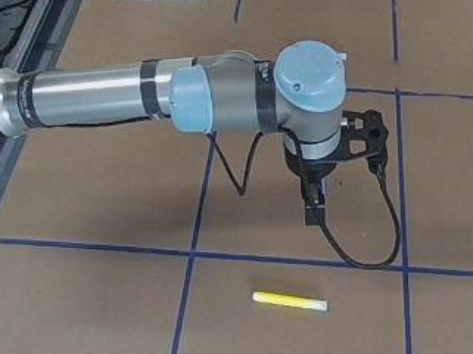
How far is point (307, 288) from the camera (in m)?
0.990
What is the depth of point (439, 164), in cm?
113.8
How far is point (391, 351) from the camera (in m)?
0.929
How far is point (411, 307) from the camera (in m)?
0.969
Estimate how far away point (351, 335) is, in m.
0.940
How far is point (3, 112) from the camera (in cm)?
71.6
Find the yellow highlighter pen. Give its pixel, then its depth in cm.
(267, 298), 97.0 cm
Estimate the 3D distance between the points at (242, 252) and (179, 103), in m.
0.518
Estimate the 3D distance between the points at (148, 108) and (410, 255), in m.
0.580
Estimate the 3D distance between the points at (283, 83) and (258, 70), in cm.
4.4
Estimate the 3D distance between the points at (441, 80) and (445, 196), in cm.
29.6
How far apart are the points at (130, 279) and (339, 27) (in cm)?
74.7
